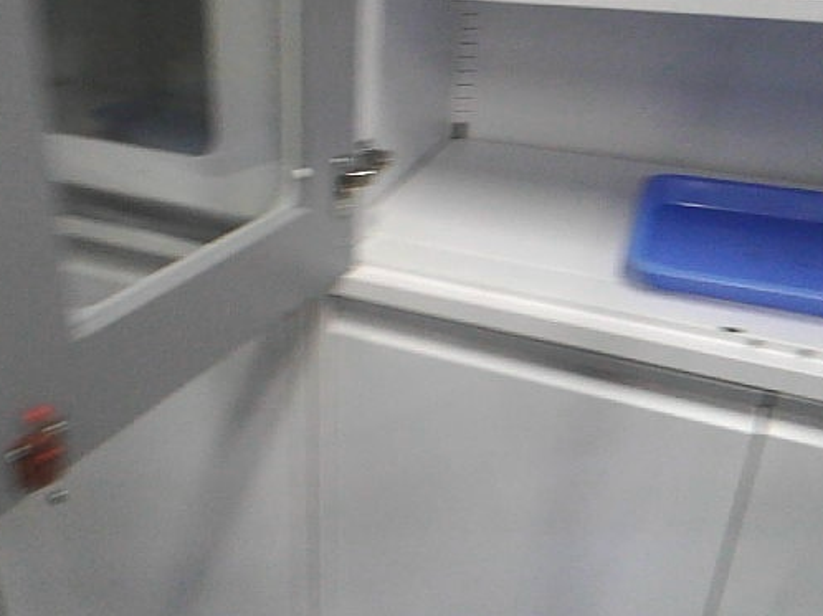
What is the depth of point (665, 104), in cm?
109.8
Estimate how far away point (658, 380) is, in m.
0.779
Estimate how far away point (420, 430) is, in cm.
92.3
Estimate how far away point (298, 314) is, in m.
0.731
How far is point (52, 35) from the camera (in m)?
0.463
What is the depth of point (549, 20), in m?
1.115
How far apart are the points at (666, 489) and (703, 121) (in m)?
0.522
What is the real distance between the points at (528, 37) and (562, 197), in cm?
27.7
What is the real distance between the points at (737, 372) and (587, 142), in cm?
50.7
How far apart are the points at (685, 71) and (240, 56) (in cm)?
70.3
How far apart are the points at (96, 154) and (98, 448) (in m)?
0.207
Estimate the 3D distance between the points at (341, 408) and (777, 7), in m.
0.612
